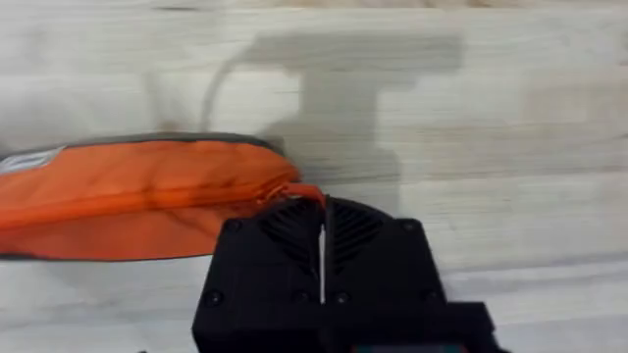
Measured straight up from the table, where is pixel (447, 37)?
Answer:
0.0 cm
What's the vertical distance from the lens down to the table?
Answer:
28.8 cm
